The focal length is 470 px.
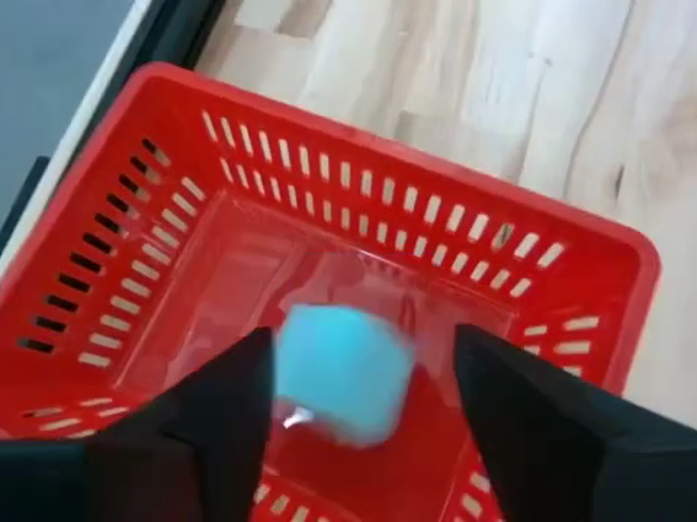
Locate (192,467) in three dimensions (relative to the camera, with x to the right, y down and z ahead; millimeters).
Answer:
(-19, 26, 57)

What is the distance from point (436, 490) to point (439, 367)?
1.57 inches

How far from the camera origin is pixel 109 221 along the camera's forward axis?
15.5 cm

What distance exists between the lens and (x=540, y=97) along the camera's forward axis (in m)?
0.195

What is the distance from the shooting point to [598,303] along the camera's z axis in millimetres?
125

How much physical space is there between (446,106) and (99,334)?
16.0 centimetres

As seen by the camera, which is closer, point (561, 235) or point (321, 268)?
point (561, 235)

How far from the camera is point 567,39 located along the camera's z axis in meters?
0.202

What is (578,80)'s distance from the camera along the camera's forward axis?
7.72 inches

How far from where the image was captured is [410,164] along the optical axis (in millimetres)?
129

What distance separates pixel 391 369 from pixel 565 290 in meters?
0.056

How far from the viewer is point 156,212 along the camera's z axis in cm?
16.6

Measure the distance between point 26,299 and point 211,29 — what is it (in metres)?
0.148

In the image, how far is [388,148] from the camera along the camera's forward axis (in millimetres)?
130

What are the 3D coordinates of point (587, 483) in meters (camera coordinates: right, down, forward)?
(0.031, 0.029, 0.062)

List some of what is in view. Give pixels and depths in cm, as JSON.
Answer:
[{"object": "blurred light blue block", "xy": [343, 369], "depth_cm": 14.1}]

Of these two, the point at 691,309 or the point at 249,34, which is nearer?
the point at 691,309

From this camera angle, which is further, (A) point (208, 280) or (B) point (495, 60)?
(B) point (495, 60)
